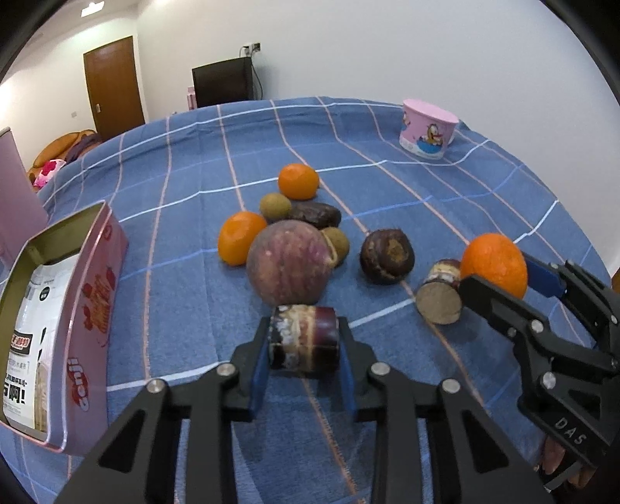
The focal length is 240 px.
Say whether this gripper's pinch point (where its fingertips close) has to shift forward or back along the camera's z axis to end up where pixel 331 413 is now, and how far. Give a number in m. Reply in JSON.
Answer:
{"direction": "back", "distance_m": 0.029}

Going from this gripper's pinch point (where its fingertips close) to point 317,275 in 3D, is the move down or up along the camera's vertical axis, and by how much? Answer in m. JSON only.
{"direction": "up", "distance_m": 0.029}

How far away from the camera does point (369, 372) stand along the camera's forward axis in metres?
0.076

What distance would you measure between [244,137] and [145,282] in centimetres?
26.9

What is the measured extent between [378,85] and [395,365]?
119.8 centimetres

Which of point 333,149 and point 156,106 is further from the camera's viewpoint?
point 156,106

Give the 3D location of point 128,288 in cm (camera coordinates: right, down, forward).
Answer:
(-13.6, 1.8, 14.7)

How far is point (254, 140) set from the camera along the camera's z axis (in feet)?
1.051

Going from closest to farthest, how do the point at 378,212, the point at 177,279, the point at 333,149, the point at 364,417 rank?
1. the point at 364,417
2. the point at 177,279
3. the point at 378,212
4. the point at 333,149

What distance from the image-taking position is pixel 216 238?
0.183m

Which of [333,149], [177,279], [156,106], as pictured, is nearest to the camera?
[177,279]

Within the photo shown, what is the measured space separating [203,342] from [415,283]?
0.147 metres

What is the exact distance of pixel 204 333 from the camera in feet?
0.421

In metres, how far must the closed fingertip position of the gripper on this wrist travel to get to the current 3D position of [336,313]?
0.024

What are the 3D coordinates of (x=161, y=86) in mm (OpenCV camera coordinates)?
(-1912, -2404, 2069)

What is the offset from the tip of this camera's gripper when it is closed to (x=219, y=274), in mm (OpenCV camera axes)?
(-59, -28, 28)

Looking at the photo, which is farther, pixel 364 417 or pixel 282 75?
pixel 282 75

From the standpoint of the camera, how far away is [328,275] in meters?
0.125

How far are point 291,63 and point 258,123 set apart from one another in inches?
47.70

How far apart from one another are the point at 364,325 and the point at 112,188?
37.8cm

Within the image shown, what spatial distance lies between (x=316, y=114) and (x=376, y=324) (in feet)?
1.161

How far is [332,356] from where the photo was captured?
3.87 inches

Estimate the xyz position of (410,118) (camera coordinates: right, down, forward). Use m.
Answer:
(0.174, -0.238, 0.302)

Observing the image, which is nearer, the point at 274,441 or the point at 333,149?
the point at 274,441

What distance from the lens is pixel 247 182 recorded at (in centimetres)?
24.7

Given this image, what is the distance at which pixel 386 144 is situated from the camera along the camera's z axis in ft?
1.152

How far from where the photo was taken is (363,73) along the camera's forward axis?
2.762 feet
